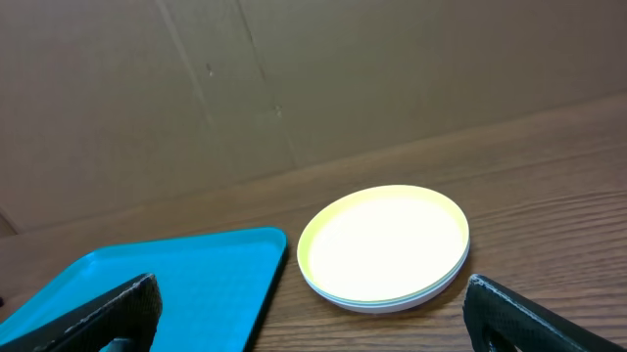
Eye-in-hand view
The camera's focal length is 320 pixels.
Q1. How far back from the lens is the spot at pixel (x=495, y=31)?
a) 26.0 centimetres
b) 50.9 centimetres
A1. b) 50.9 centimetres

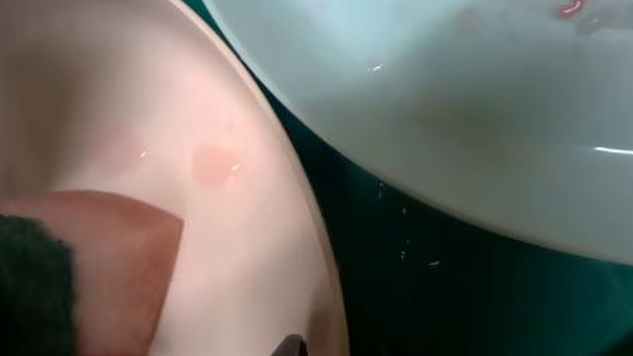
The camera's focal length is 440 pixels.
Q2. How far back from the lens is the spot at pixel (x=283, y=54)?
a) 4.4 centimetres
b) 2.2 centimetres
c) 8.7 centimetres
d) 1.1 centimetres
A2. c) 8.7 centimetres

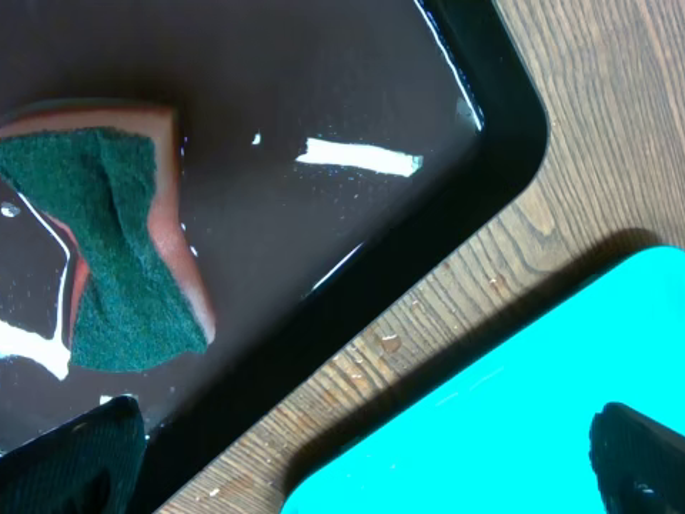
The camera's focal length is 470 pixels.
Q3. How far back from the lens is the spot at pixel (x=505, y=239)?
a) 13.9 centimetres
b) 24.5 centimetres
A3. b) 24.5 centimetres

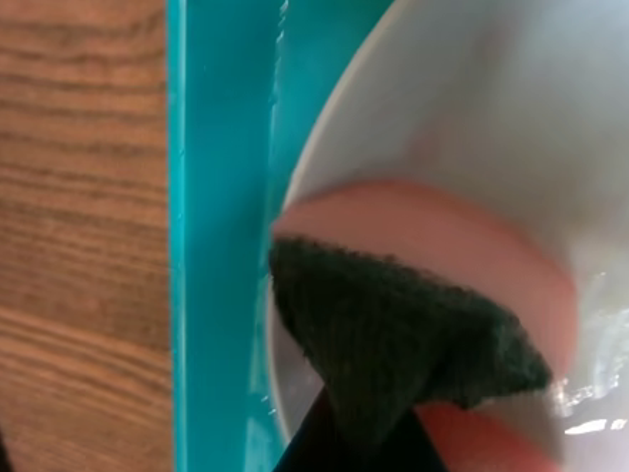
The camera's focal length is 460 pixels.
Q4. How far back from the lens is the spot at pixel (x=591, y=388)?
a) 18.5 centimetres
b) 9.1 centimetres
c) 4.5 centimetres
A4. b) 9.1 centimetres

